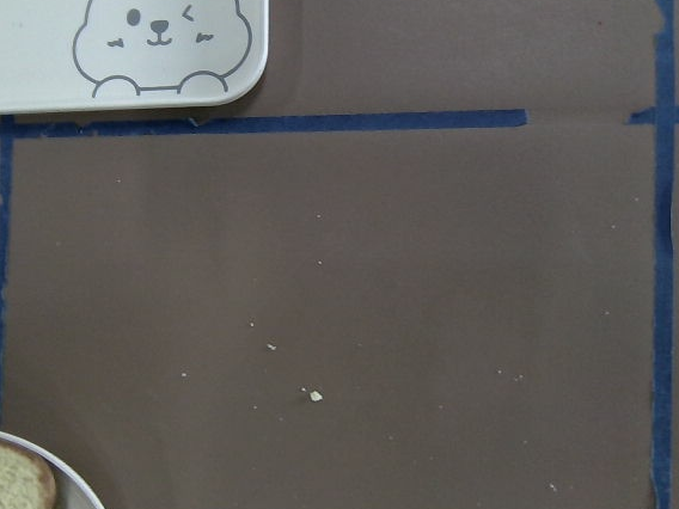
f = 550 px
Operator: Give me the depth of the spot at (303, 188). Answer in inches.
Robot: 13.0
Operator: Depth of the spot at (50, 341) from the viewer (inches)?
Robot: 13.7
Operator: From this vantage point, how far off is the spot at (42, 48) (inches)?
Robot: 13.8
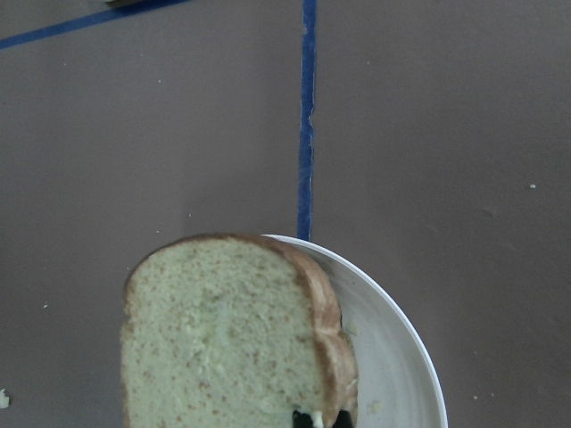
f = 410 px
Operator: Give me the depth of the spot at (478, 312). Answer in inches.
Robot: 8.9
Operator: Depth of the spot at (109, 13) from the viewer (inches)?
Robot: 13.8
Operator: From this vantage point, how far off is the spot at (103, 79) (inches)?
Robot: 13.8
